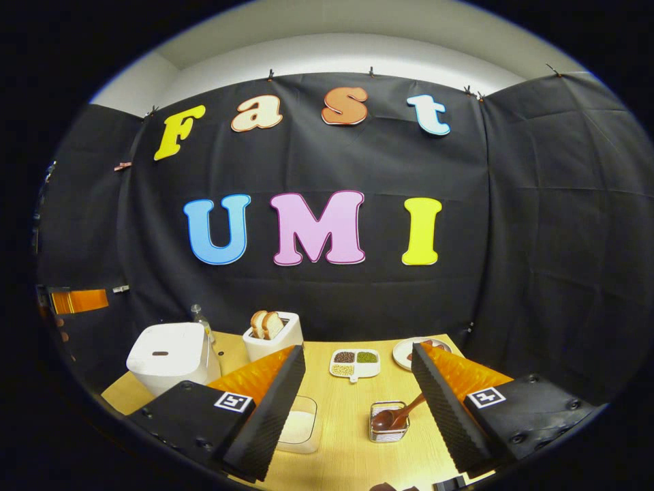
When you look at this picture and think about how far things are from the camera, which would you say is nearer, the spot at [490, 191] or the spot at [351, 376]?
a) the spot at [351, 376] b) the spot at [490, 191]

a

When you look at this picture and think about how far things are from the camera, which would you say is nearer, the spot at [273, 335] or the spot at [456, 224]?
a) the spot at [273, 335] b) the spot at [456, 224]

a

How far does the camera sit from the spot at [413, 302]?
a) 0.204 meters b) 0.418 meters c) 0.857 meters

c

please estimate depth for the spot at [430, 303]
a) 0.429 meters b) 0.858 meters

b

